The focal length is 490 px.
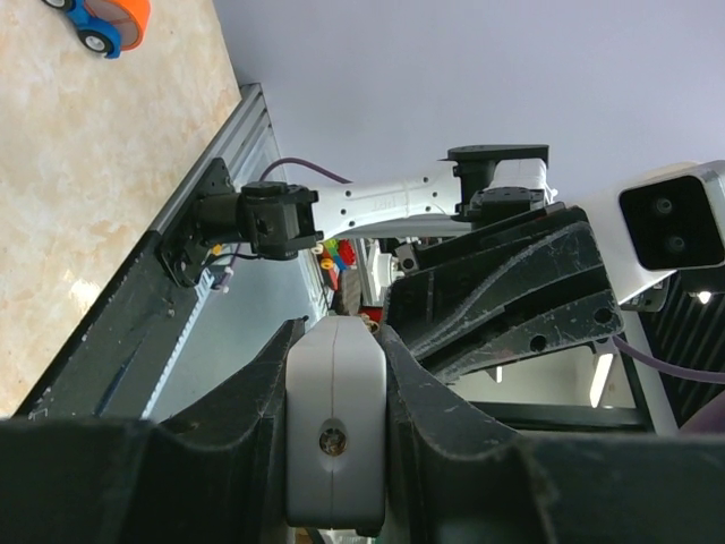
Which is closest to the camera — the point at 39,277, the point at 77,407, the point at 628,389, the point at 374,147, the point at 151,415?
the point at 39,277

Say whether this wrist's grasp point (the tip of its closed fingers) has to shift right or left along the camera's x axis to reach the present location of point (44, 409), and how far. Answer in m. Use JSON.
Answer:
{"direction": "left", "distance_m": 0.243}

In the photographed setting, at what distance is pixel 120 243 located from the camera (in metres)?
0.465

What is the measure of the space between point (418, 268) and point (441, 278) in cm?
2.1

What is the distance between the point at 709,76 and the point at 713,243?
0.680 meters

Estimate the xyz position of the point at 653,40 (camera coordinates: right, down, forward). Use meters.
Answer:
(0.407, -0.325, 0.703)

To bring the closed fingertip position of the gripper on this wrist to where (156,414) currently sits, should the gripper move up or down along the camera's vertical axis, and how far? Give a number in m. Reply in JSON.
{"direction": "down", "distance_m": 0.133}

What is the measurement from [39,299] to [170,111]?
280 mm

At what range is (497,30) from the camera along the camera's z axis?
2.335 ft

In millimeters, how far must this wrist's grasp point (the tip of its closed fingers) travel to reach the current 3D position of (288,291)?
799

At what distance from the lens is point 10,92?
0.345 m

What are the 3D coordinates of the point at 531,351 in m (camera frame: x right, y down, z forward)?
(0.077, 0.037, 0.228)

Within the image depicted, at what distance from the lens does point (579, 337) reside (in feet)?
0.750

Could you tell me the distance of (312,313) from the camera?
109.7 centimetres

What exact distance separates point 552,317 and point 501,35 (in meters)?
0.620

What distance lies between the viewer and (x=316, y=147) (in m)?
0.882

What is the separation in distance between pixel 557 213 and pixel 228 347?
21.41 inches

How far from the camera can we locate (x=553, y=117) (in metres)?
0.799

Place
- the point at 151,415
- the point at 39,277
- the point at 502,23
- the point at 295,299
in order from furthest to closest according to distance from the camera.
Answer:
the point at 295,299 > the point at 502,23 > the point at 151,415 > the point at 39,277

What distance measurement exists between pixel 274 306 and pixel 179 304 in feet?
1.016

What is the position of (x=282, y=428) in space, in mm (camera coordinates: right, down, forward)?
(-15, 30, 91)

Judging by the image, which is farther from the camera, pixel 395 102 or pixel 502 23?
pixel 395 102

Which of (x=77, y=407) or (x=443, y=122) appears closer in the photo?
(x=77, y=407)

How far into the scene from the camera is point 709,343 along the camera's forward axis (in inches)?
141.38

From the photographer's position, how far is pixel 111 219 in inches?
17.84

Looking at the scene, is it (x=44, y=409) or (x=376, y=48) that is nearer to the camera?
(x=44, y=409)

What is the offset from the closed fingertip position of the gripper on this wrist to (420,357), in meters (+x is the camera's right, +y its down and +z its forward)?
(0.031, 0.015, 0.051)
